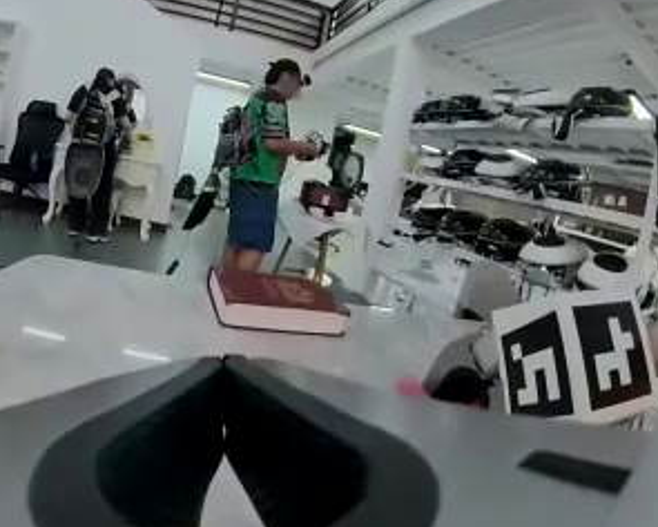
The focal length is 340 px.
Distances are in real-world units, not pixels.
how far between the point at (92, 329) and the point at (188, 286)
It comes to 0.23 m.
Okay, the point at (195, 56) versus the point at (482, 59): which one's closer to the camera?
The point at (195, 56) sits closer.
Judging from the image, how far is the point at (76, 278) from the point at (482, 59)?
Approximately 4.15 m.
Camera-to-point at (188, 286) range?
Roughly 0.58 m.
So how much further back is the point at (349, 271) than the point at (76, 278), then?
by 2.86 m
